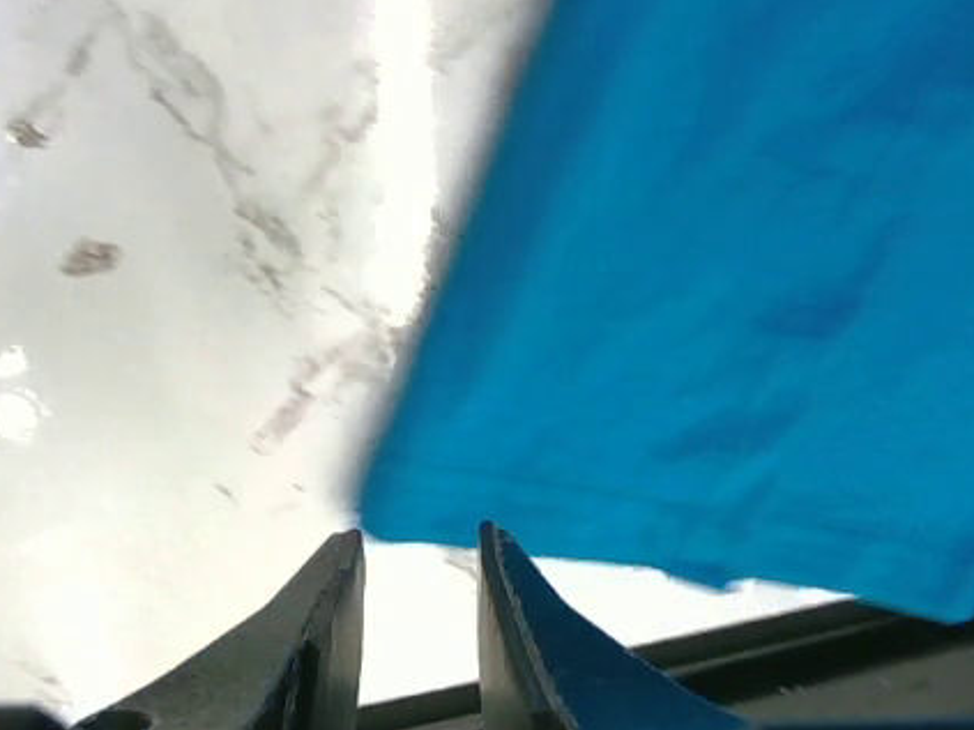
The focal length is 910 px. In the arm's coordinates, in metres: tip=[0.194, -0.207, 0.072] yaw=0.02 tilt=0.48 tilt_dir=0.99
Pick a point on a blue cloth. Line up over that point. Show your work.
Blue cloth: at (793, 298)
Spot straight below the gripper: (335, 391)
Error right in the image ≈ 0.116 m
Error up in the image ≈ 0.011 m
Image right, in the arm's axes = (cos(yaw), sin(yaw)) = (cos(0.02), sin(0.02)) = (1.000, 0.020)
Image up, in the arm's axes = (-sin(yaw), cos(yaw)) = (-0.020, 1.000)
Move = error right · image right + error up · image up = 0.116 · (1.000, 0.020) + 0.011 · (-0.020, 1.000) = (0.116, 0.013) m
Target = tip + move = (0.194, -0.207) + (0.116, 0.013) = (0.310, -0.194) m
Length of the move = √(0.116² + 0.013²) = 0.117 m
Already lined up (within 0.02 m)? 0.117 ≥ 0.02, so no
